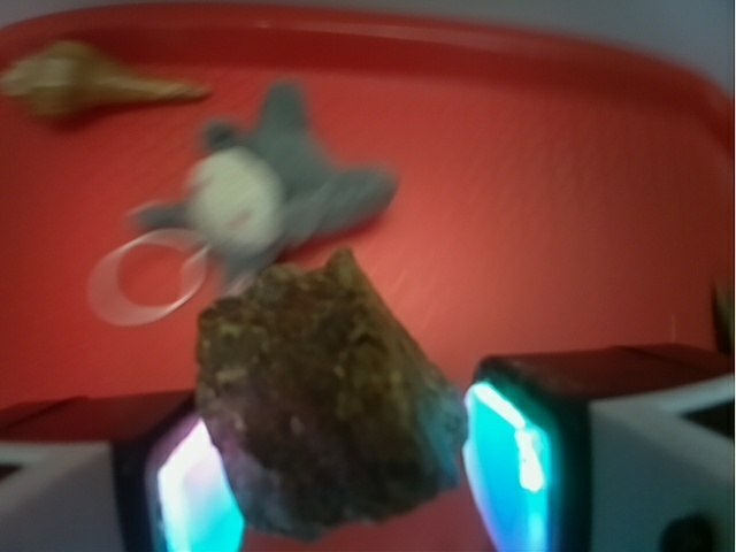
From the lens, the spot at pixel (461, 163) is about 16.0 cm away.
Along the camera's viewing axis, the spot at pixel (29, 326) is 15.0 cm out.
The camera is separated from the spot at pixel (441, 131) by 16.2 cm.
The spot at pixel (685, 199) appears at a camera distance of 15.8 cm.
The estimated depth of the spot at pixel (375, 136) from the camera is 16.1 cm.
